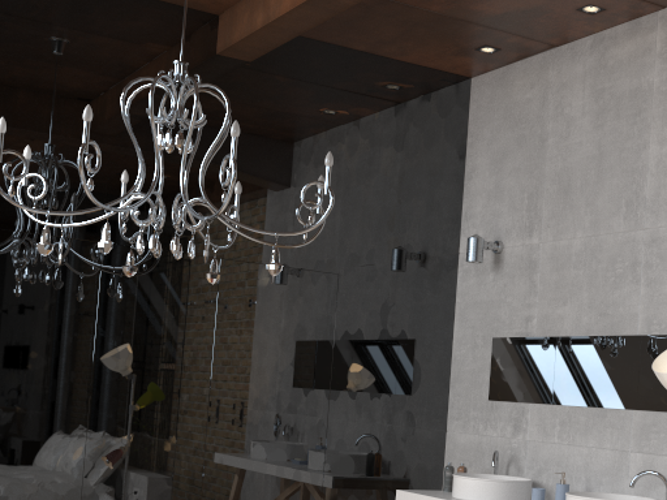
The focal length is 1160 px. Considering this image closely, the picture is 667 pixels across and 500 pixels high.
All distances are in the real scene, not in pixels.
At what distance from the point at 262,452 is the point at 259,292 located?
36.2 inches

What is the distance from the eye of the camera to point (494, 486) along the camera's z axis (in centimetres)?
602

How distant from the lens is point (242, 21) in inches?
251

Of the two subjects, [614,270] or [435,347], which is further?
[435,347]

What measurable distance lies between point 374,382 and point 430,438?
53 centimetres

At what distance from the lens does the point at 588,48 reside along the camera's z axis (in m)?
6.40

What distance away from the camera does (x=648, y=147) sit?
584 cm

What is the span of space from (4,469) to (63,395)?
47 centimetres

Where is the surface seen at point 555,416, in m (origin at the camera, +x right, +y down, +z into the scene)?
(1.22, 0.91, 6.21)

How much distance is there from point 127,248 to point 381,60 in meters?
1.98

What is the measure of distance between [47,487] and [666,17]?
13.1 ft

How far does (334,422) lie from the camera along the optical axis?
6834 millimetres

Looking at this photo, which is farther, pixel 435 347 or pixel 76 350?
pixel 435 347

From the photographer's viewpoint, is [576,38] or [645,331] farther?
[576,38]

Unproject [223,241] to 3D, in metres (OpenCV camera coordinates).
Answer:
(-0.61, -0.04, 6.62)

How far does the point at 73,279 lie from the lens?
622cm

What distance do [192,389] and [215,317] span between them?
0.43 meters

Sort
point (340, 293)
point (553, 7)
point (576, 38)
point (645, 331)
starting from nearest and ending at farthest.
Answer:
point (645, 331), point (553, 7), point (576, 38), point (340, 293)

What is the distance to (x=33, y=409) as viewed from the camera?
19.9 ft

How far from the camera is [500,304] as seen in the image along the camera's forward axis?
6.83 metres

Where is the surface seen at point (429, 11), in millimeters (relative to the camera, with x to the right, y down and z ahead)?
(517, -1274, 6290)

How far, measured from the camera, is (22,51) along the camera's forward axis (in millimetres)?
6211

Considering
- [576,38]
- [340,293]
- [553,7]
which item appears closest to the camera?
[553,7]
